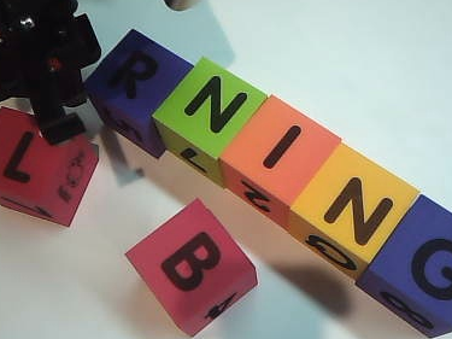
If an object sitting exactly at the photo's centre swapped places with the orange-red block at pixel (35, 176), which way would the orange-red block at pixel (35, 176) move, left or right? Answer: Right.
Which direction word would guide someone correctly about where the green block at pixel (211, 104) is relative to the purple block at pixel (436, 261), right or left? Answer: Left.
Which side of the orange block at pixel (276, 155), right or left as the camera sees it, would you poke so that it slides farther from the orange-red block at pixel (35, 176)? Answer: Left.
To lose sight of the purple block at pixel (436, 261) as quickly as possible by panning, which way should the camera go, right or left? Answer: Left.
